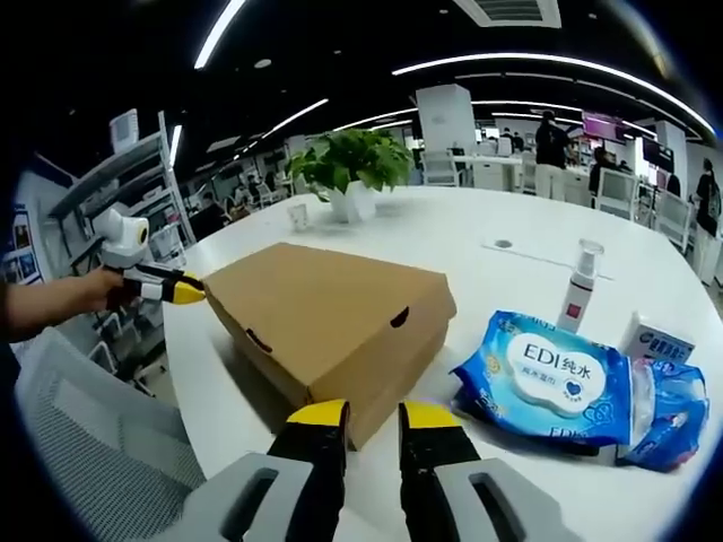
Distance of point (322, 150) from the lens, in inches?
20.4in
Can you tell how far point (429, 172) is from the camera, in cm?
295.8cm
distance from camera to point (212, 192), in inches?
184.8in
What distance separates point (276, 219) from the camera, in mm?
1055mm
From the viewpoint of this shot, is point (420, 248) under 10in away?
no
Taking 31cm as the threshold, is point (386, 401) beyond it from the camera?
no
